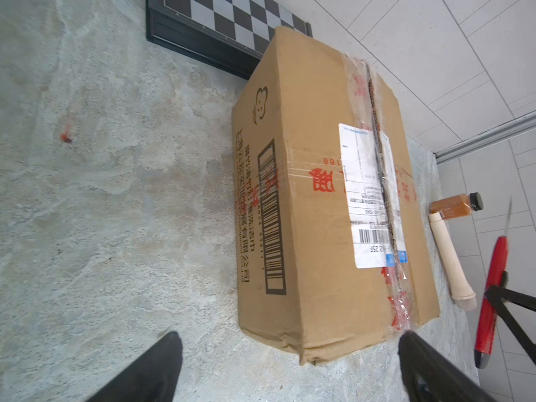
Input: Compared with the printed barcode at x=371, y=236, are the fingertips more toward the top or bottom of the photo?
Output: Bottom
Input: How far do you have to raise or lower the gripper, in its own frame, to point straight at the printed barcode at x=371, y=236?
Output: Down 2.0 cm
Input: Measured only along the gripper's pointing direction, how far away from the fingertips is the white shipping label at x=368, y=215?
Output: About 12.2 cm
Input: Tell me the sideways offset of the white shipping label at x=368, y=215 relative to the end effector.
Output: Right 7.5 cm
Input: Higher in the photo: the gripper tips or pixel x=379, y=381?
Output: The gripper tips
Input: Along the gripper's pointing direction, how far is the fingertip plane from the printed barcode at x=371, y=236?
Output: About 11.1 cm
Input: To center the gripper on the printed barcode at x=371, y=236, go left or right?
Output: Right
